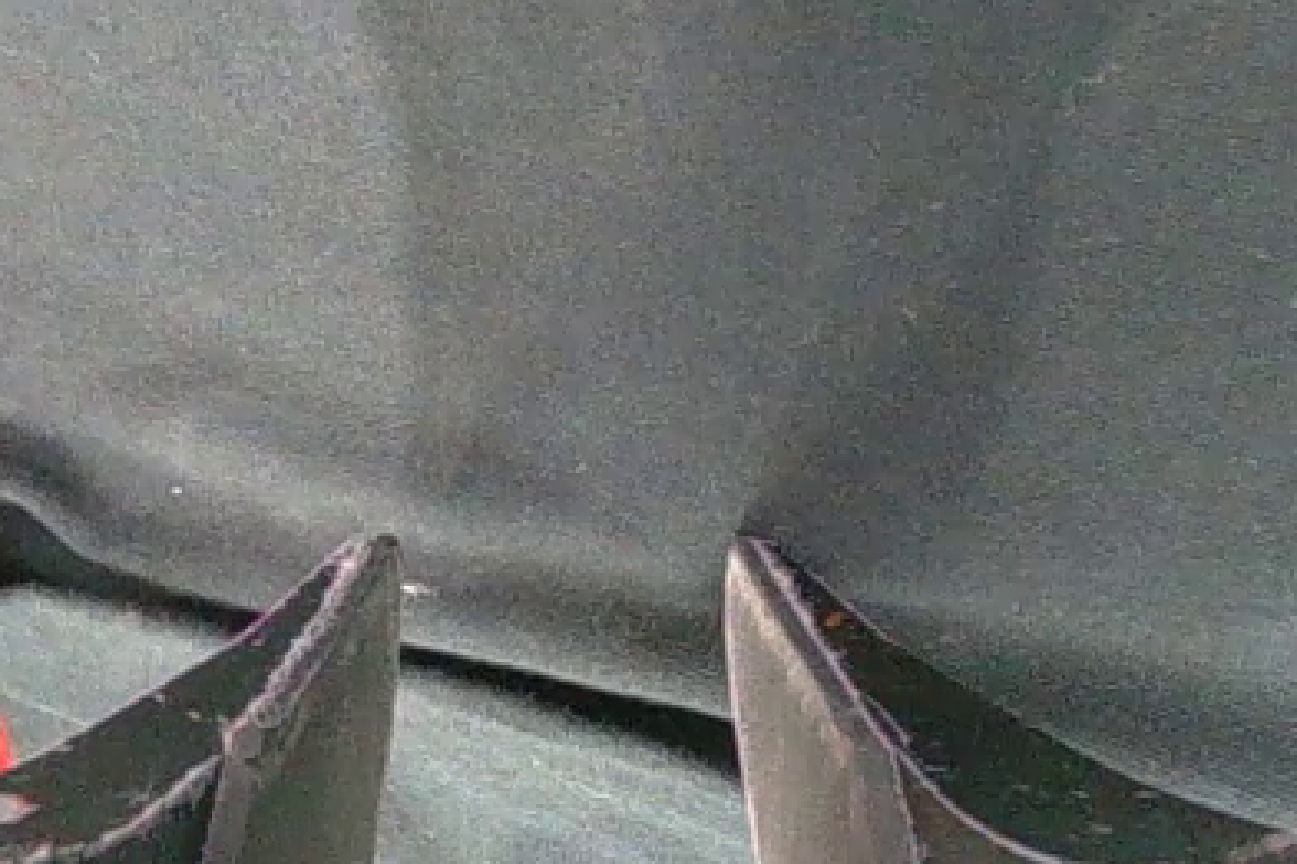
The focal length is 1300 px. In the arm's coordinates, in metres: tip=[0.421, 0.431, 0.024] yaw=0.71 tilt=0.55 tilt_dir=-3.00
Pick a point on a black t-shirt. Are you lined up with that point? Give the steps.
Black t-shirt: at (828, 190)
Going straight down, the gripper lands at: (574, 551)
Error right in the image ≈ 0.026 m
Error up in the image ≈ 0.050 m
Image right, in the arm's axes = (cos(yaw), sin(yaw)) = (cos(0.71), sin(0.71)) = (0.758, 0.652)
Image up, in the arm's axes = (-sin(yaw), cos(yaw)) = (-0.652, 0.758)
Move = error right · image right + error up · image up = 0.026 · (0.758, 0.652) + 0.050 · (-0.652, 0.758) = (-0.013, 0.055) m
Goal = tip + move = (0.421, 0.431) + (-0.013, 0.055) = (0.408, 0.486) m
Distance to move = √((-0.013)² + 0.055²) = 0.057 m
Lined up (within 0.02 m)? 0.057 ≥ 0.02, so no
